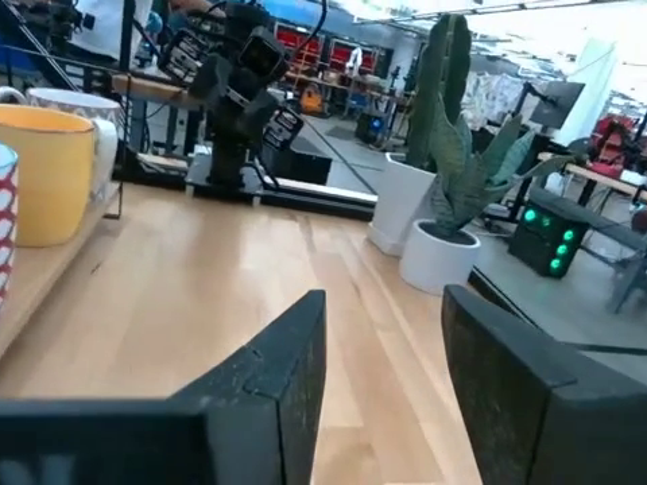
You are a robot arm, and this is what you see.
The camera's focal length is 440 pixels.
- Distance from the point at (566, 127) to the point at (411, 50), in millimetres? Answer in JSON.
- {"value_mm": 1733}
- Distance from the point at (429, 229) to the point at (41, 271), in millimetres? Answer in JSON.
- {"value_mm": 445}
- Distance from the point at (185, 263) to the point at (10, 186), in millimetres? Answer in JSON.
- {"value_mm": 254}
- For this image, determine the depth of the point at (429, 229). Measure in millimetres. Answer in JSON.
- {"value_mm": 598}
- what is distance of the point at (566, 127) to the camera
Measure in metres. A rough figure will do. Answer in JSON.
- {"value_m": 3.82}
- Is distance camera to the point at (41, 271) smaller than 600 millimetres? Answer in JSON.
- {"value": true}
